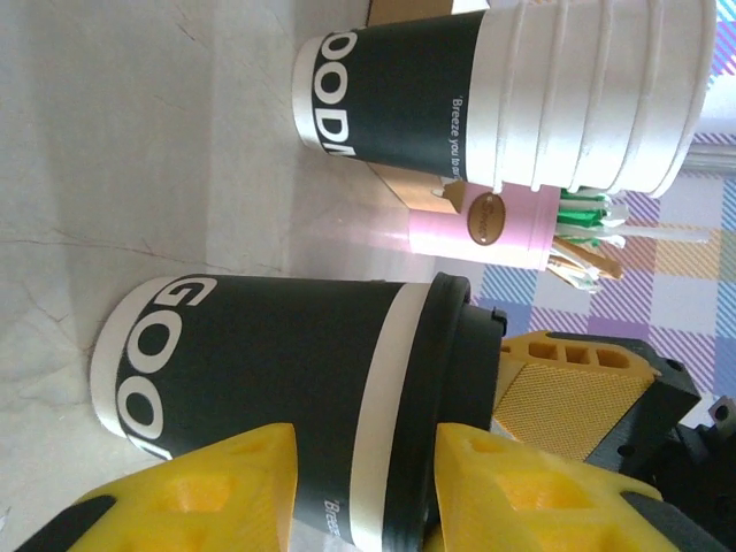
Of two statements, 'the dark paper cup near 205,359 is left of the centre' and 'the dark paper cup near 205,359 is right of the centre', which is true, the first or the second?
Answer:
the first
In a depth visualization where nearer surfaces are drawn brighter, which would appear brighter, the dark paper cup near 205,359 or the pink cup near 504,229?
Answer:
the dark paper cup
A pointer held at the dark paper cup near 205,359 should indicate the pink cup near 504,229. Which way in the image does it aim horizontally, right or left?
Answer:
right
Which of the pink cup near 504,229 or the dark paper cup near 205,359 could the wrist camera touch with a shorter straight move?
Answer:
the dark paper cup
